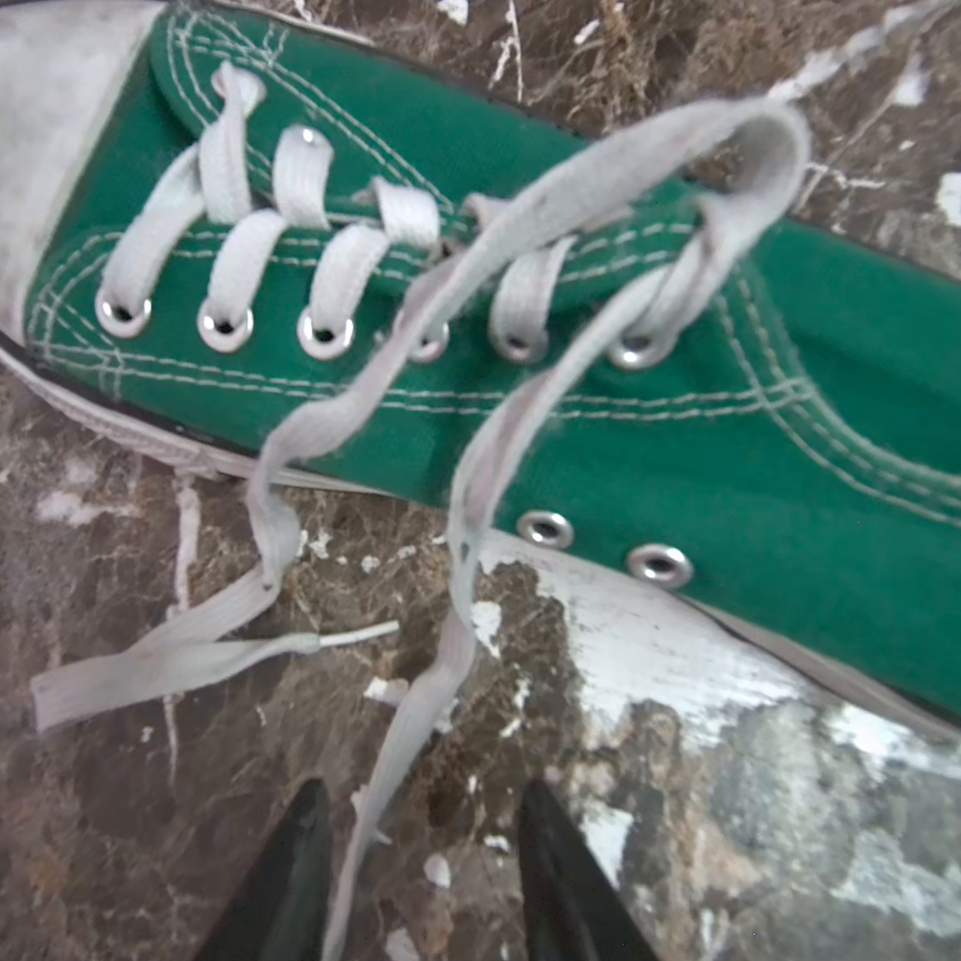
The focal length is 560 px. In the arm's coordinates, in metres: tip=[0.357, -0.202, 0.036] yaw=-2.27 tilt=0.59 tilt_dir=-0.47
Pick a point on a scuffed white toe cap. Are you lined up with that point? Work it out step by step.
Scuffed white toe cap: at (6, 91)
Going straight down, the gripper lands at: (435, 754)
Error right in the picture ~ -0.075 m
Error up in the picture ~ 0.121 m
Picture right, in the arm's axes = (cos(yaw), sin(yaw)) = (cos(-2.27), sin(-2.27)) = (-0.644, -0.765)
Picture up, in the arm's axes = (-sin(yaw), cos(yaw)) = (0.765, -0.644)
Move = error right * picture right + error up * picture up = -0.075 * (-0.644, -0.765) + 0.121 * (0.765, -0.644) = (0.141, -0.021) m
New position = tip + move = (0.357, -0.202) + (0.141, -0.021) = (0.498, -0.223) m
Distance to move = sqrt(0.141**2 + (-0.021)**2) = 0.143 m
Lined up (within 0.02 m)? 0.143 >= 0.02, so no
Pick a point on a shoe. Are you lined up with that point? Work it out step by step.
Shoe: at (275, 252)
Going straight down, the gripper lands at: (435, 754)
Error right in the picture ~ -0.022 m
Error up in the picture ~ 0.089 m
Picture right, in the arm's axes = (cos(yaw), sin(yaw)) = (cos(-2.27), sin(-2.27)) = (-0.644, -0.765)
Picture up, in the arm's axes = (-sin(yaw), cos(yaw)) = (0.765, -0.644)
Move = error right * picture right + error up * picture up = -0.022 * (-0.644, -0.765) + 0.089 * (0.765, -0.644) = (0.082, -0.040) m
New position = tip + move = (0.357, -0.202) + (0.082, -0.040) = (0.439, -0.242) m
Distance to move = sqrt(0.082**2 + (-0.040)**2) = 0.091 m
Lined up (within 0.02 m)? 0.091 >= 0.02, so no
